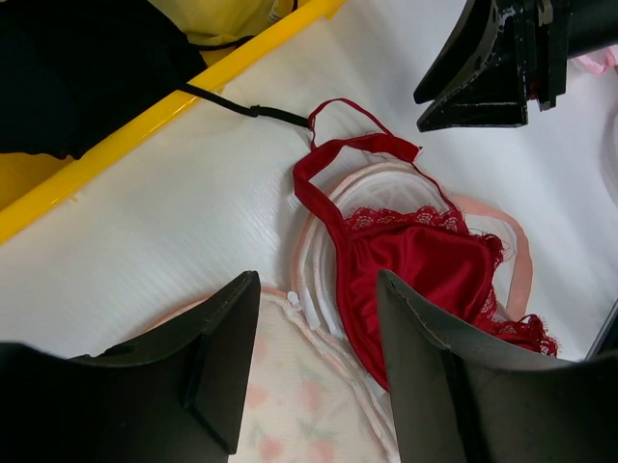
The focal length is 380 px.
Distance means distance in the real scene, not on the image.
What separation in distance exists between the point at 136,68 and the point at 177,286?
0.474 ft

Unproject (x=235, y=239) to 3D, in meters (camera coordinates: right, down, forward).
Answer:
(-0.060, 0.006, 0.287)

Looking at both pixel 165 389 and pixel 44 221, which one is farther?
pixel 44 221

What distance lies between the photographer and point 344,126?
0.334 meters

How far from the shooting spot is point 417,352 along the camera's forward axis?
8.8 centimetres

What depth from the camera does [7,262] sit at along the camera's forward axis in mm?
226

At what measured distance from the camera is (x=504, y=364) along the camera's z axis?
0.199 feet

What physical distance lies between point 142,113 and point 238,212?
103mm

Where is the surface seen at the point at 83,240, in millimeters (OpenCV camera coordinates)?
(-150, 6, 244)

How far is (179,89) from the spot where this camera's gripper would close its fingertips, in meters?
0.147

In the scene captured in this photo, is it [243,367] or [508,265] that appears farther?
[508,265]

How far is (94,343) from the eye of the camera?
243 mm

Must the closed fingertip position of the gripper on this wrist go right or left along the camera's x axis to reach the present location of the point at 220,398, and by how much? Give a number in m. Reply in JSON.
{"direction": "left", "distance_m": 0.024}

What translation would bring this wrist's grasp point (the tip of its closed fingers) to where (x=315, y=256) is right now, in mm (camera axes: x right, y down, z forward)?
(0, -1, 137)

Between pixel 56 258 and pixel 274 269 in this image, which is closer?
pixel 56 258

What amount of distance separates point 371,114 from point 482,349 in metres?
0.302

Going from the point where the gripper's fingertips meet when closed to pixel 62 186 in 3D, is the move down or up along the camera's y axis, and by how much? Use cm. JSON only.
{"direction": "up", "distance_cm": 4.3}

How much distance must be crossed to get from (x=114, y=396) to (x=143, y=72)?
225mm

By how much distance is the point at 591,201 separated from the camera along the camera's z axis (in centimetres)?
49.4

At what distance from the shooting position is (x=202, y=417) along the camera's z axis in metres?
0.080

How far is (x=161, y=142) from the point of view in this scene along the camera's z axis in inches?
10.54

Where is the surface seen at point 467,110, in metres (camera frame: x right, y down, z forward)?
(0.116, -0.092, 0.282)

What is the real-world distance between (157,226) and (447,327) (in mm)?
227

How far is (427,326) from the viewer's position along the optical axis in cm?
8.9

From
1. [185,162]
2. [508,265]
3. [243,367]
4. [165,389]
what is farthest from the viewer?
[508,265]

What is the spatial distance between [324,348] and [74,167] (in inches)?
8.52

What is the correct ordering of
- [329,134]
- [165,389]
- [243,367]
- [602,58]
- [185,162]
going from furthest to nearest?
[602,58]
[329,134]
[185,162]
[243,367]
[165,389]
